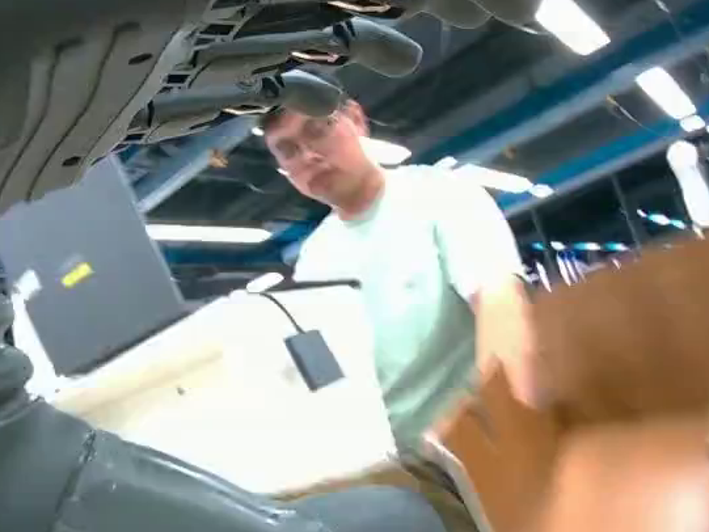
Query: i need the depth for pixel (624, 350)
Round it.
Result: 20 centimetres
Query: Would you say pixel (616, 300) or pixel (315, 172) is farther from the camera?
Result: pixel (315, 172)
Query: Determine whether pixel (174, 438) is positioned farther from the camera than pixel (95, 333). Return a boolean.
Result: true
